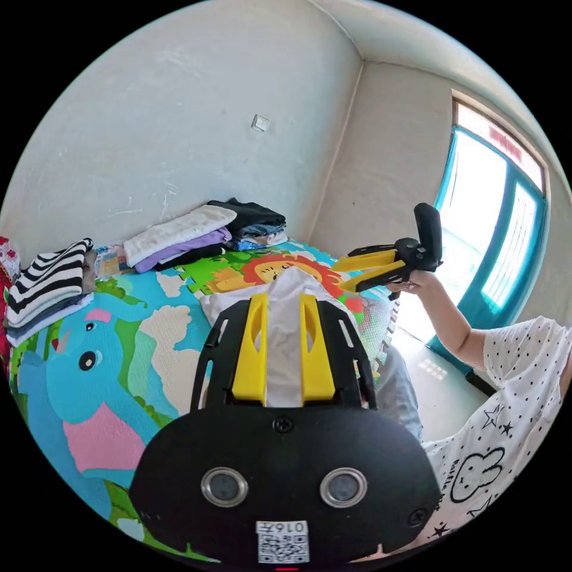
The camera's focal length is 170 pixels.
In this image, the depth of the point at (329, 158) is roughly 132.9cm.
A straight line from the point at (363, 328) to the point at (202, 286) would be 48.3cm long.
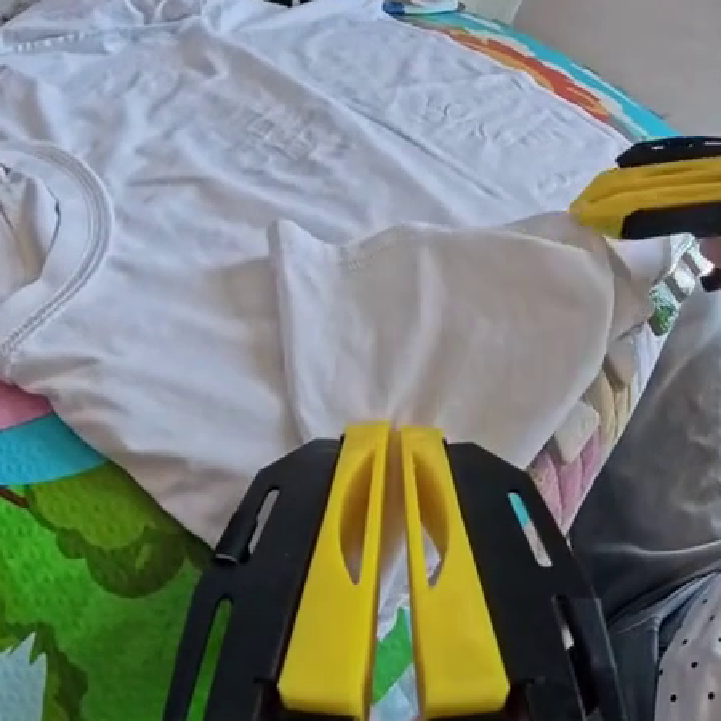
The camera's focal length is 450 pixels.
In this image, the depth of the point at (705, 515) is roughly 40.3cm.
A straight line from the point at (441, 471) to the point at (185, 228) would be 21.4cm long.
